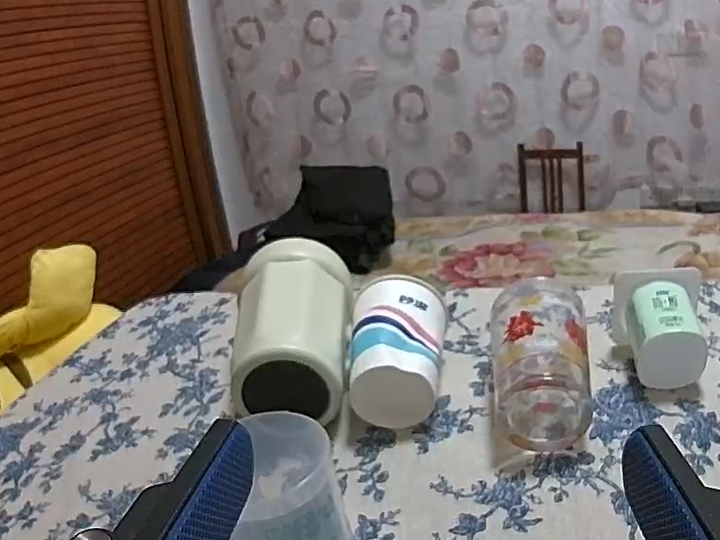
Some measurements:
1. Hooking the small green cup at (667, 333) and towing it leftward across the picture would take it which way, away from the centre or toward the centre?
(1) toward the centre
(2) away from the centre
(1)
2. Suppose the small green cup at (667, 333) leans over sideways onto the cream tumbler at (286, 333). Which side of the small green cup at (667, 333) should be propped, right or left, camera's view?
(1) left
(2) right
(1)
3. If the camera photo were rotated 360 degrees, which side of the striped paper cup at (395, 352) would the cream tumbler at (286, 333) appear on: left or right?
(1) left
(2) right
(1)
